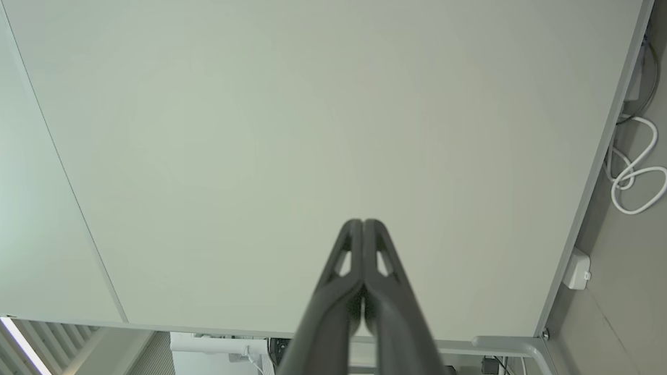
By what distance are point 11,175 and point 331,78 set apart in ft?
2.513

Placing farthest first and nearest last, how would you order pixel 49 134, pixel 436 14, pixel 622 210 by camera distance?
1. pixel 49 134
2. pixel 622 210
3. pixel 436 14

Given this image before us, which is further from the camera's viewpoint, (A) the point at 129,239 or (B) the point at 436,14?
(A) the point at 129,239

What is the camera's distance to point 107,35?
687mm

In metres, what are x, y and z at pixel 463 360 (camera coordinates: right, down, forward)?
(0.743, 1.000, 1.913)

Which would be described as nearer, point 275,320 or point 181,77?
point 181,77

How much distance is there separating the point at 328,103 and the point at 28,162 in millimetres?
683

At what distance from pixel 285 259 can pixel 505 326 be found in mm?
617

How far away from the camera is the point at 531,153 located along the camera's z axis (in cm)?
68.6

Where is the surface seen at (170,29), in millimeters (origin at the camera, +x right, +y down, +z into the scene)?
(-290, -283, 672)

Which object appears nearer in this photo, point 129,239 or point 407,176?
point 407,176

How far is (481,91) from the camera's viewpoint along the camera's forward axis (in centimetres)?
64.9

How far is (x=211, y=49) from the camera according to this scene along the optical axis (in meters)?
0.679

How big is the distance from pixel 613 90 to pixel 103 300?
1.314 m

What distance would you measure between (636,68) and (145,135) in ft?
3.201

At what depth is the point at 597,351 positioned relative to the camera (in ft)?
2.400

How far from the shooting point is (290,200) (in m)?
0.800

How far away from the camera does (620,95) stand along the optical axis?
2.028ft

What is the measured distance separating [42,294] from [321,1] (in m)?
1.078

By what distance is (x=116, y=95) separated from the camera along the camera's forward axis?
733 mm

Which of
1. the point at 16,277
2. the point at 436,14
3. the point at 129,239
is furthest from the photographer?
the point at 16,277

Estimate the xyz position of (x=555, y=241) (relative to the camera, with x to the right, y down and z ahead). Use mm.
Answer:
(515, 124, 767)

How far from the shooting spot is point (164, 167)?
795mm
